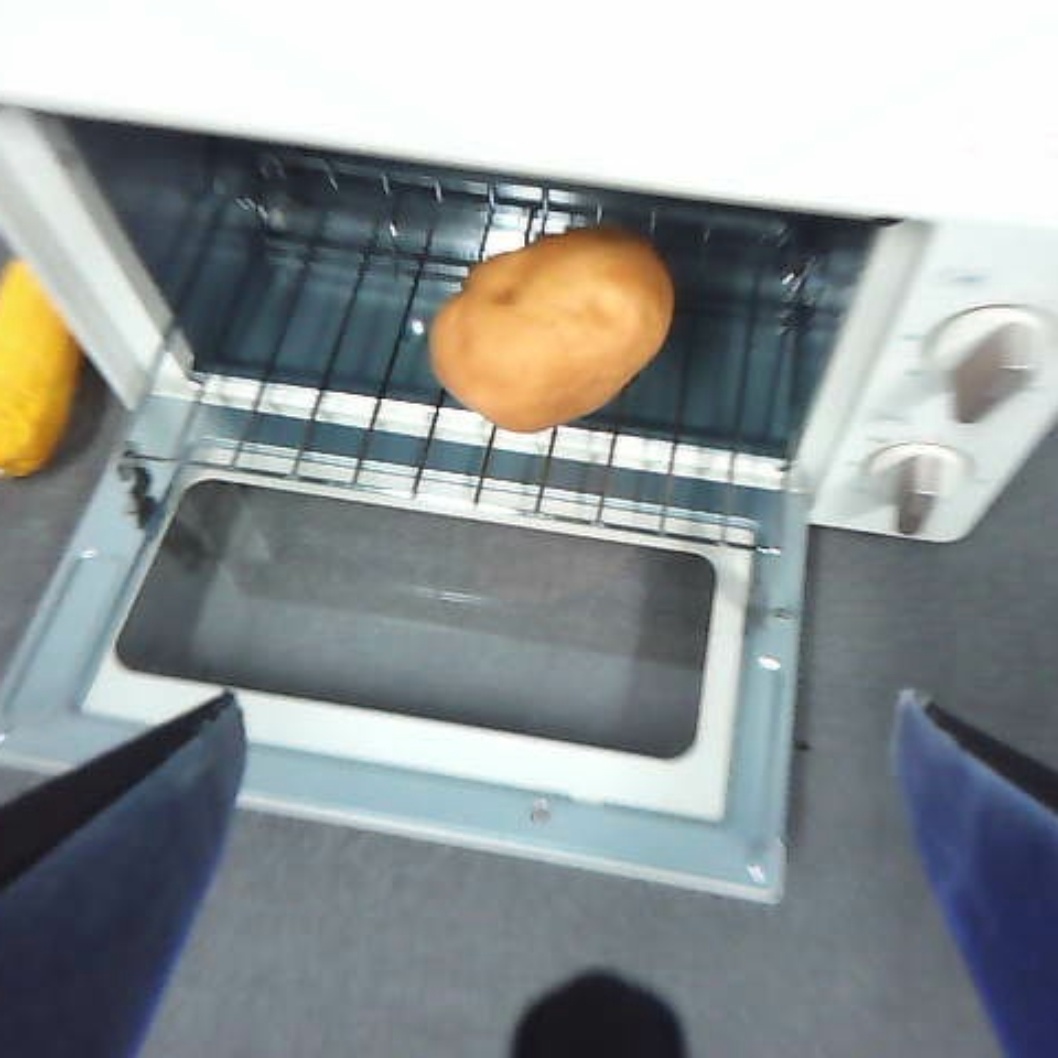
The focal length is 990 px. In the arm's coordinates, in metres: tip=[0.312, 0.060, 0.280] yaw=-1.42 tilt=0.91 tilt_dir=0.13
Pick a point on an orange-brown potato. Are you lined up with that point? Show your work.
Orange-brown potato: pixel (549, 329)
Going straight down, the gripper lands at: (555, 977)
Offset right in the image ~ -0.008 m
Offset up in the image ~ 0.180 m
Image right, in the arm's axes = (cos(yaw), sin(yaw)) = (cos(-1.42), sin(-1.42)) = (0.150, -0.989)
Image up, in the arm's axes = (-sin(yaw), cos(yaw)) = (0.989, 0.150)
Move = offset right * image right + offset up * image up = -0.008 * (0.150, -0.989) + 0.180 * (0.989, 0.150) = (0.177, 0.035) m
New position = tip + move = (0.312, 0.060) + (0.177, 0.035) = (0.489, 0.095) m
Distance to move = sqrt(0.177**2 + 0.035**2) = 0.180 m
Lined up (within 0.02 m)? 0.180 >= 0.02, so no
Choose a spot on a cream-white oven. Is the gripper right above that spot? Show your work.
Cream-white oven: pixel (527, 91)
Going straight down, the gripper lands at: (555, 977)
Offset right in the image ~ -0.016 m
Offset up in the image ~ 0.203 m
Image right, in the arm's axes = (cos(yaw), sin(yaw)) = (cos(-1.42), sin(-1.42)) = (0.150, -0.989)
Image up, in the arm's axes = (-sin(yaw), cos(yaw)) = (0.989, 0.150)
Move = offset right * image right + offset up * image up = -0.016 * (0.150, -0.989) + 0.203 * (0.989, 0.150) = (0.198, 0.046) m
New position = tip + move = (0.312, 0.060) + (0.198, 0.046) = (0.510, 0.106) m
Distance to move = sqrt(0.198**2 + 0.046**2) = 0.203 m
Lined up (within 0.02 m)? 0.203 >= 0.02, so no
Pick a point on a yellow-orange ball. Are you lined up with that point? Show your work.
Yellow-orange ball: pixel (9, 375)
Going straight down, the gripper lands at: (555, 977)
Offset right in the image ~ -0.241 m
Offset up in the image ~ 0.231 m
Image right, in the arm's axes = (cos(yaw), sin(yaw)) = (cos(-1.42), sin(-1.42)) = (0.150, -0.989)
Image up, in the arm's axes = (-sin(yaw), cos(yaw)) = (0.989, 0.150)
Move = offset right * image right + offset up * image up = -0.241 * (0.150, -0.989) + 0.231 * (0.989, 0.150) = (0.192, 0.273) m
New position = tip + move = (0.312, 0.060) + (0.192, 0.273) = (0.504, 0.333) m
Distance to move = sqrt(0.192**2 + 0.273**2) = 0.334 m
Lined up (within 0.02 m)? 0.334 >= 0.02, so no
